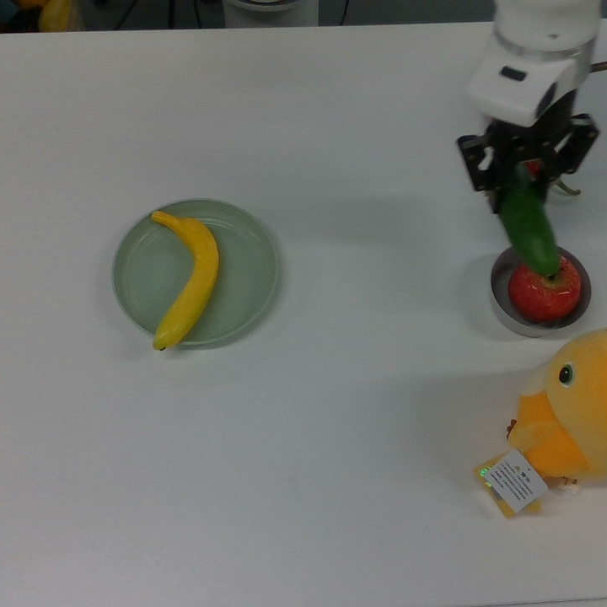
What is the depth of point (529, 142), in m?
0.74
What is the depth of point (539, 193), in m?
0.81
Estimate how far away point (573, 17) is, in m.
0.60
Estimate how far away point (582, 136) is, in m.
0.75
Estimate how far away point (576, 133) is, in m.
0.75
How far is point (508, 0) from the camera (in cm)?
61.4
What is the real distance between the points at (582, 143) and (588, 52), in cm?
13.4
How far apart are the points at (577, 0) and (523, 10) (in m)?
0.04
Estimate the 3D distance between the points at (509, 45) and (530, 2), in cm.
4.7
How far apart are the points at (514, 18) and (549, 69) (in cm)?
5.0
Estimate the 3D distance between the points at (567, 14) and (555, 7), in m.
0.01
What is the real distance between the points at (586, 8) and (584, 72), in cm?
7.1
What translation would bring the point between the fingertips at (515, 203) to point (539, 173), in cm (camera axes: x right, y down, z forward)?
1.9, -2.9, -2.7
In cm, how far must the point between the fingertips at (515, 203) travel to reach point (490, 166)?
6.4
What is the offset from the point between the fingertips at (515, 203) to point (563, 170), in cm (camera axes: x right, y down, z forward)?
3.9, -2.8, -4.6
